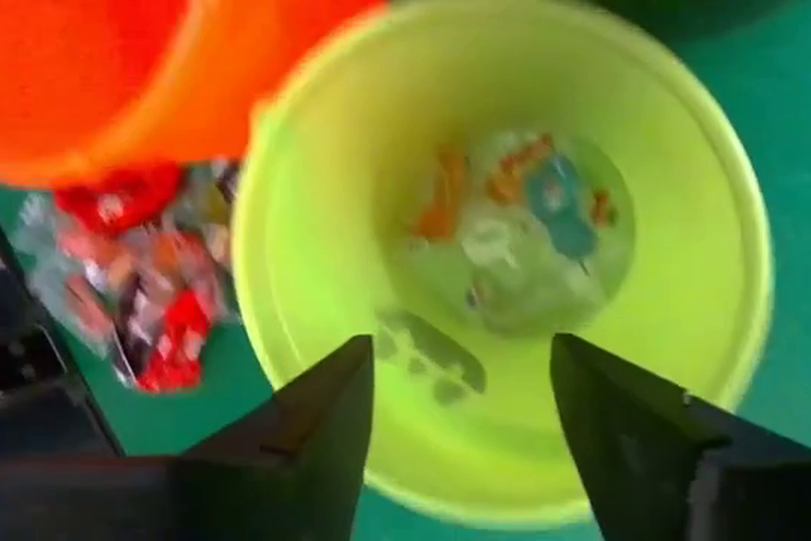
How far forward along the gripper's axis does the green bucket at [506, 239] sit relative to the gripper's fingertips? 4.7 in.
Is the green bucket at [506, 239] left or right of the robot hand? Pretty sure it's right.
